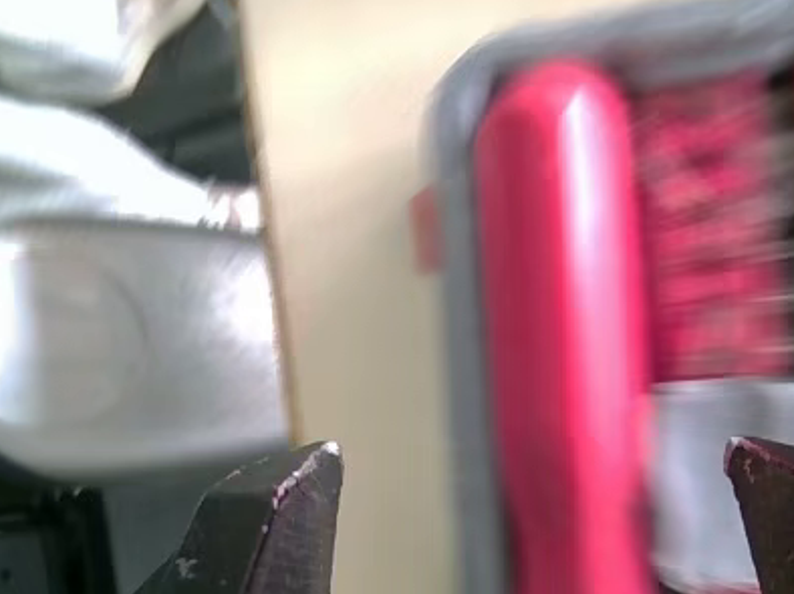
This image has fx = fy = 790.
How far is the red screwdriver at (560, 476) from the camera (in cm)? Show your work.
Real size: about 2.3 cm
Edges: (503, 480), (646, 471)
Size in the image = sqrt((646 - 503)^2 + (480 - 471)^2) = 143 px
Distance = focal length * real size / size in the image = 790 * 2.3 / 143 = 12.7 cm
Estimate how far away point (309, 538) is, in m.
0.084
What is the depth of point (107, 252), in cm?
26.9
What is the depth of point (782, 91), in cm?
12.4
